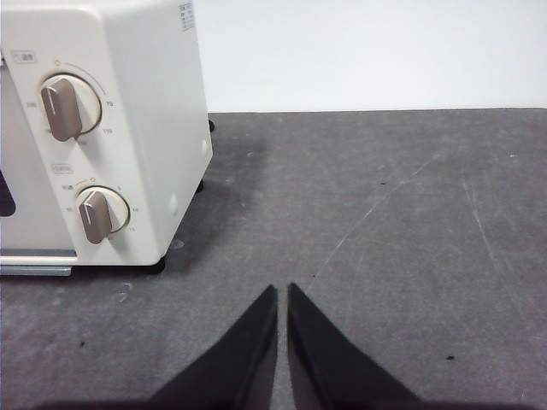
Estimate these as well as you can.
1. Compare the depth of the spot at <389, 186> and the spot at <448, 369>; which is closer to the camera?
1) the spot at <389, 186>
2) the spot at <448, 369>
2
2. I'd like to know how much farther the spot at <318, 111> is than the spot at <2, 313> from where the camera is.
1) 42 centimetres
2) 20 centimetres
1
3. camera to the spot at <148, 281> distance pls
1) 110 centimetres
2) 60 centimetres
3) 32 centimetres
3
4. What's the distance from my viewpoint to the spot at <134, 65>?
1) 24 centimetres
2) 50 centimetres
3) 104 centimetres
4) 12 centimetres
1
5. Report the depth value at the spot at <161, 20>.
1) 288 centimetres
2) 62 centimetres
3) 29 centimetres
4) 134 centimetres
3
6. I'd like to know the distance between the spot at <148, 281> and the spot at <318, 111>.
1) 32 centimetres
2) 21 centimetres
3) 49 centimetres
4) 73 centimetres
3
